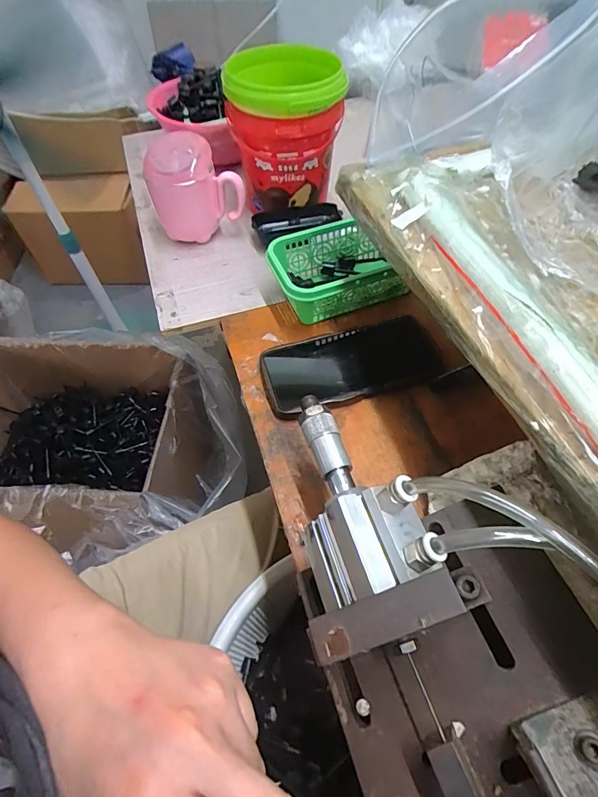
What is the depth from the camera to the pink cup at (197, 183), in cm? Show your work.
Edges: (189, 131), (189, 243)
Actual size across the view ≈ 13.6 cm
Size in the image = 243 - 131 = 112 px
Focal length ≈ 400 px
Distance = focal length · actual size / size in the image = 400 · 13.6 / 112 = 48.6 cm
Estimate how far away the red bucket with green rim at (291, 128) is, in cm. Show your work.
Edges: (279, 43), (279, 209)
Actual size across the view ≈ 20.6 cm
Size in the image = 209 - 43 = 166 px
Distance = focal length · actual size / size in the image = 400 · 20.6 / 166 = 49.6 cm
